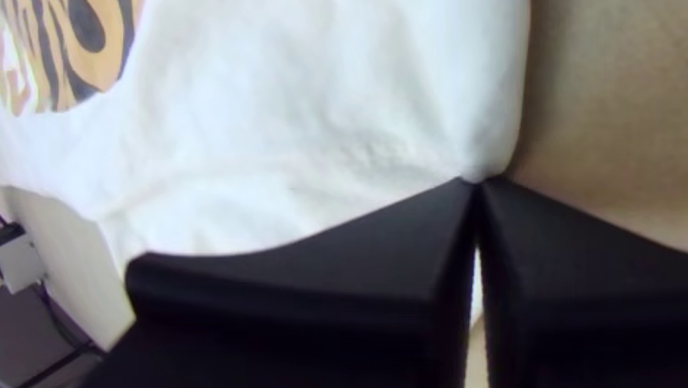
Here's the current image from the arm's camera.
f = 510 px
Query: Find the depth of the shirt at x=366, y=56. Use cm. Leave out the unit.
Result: 11.1
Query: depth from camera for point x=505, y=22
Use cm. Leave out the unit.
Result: 8.8
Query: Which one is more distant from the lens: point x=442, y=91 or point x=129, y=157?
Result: point x=129, y=157
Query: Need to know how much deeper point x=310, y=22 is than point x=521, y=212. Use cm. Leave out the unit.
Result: 4.1
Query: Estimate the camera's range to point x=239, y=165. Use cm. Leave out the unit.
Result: 15.4
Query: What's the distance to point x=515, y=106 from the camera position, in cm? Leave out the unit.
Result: 9.6
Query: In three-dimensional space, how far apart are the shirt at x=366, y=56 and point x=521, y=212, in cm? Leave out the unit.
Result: 5.4
